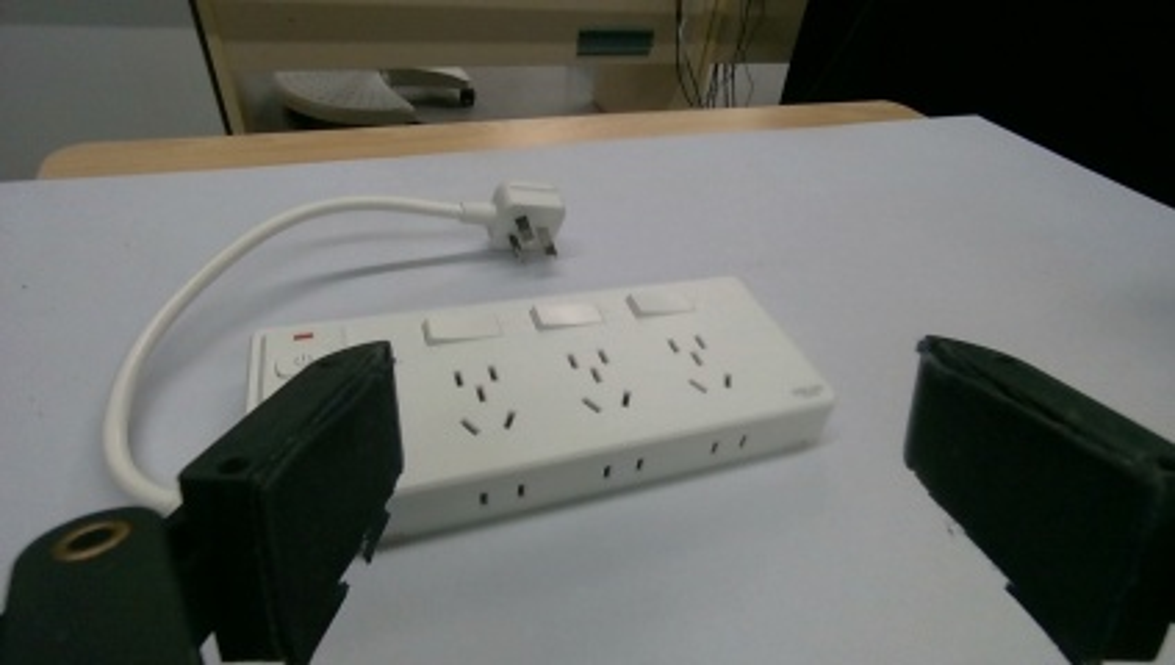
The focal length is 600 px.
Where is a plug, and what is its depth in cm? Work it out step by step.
Pixel: (519, 220)
Edge pixels: (472, 221), (561, 221)
Size in the image = 561 - 472 = 89 px
Physical size ≈ 4.6 cm
Distance = focal length * physical size / size in the image = 600 * 4.6 / 89 = 31.0 cm
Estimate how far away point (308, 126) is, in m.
1.734
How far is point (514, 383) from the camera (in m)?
0.221
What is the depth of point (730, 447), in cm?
23.1
